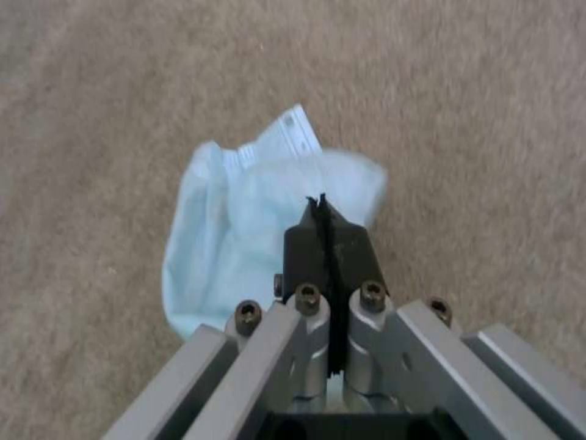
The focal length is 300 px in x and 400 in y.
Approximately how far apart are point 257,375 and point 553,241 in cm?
13.0

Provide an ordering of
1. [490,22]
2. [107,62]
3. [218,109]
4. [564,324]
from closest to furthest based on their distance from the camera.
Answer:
[564,324] → [490,22] → [218,109] → [107,62]

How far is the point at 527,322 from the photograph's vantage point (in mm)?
119

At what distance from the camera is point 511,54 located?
14.8cm

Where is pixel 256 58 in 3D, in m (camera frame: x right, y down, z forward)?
(-0.025, -0.079, 0.196)

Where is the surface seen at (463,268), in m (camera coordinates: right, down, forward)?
(0.074, 0.017, 0.130)

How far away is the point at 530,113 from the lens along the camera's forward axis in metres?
0.138

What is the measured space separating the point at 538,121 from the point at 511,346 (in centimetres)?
10.6

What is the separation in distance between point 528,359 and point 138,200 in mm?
202

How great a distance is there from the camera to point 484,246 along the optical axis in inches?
5.11

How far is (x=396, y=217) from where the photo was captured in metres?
0.144

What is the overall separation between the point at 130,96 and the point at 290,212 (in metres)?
0.157

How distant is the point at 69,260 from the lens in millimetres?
195

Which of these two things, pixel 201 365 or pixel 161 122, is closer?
pixel 201 365

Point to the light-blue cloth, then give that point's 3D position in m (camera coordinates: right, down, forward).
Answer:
[238, 220], at (-0.029, 0.001, 0.152)

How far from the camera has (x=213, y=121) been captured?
0.632ft

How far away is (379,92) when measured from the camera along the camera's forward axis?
16.3cm

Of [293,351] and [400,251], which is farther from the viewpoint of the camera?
[400,251]
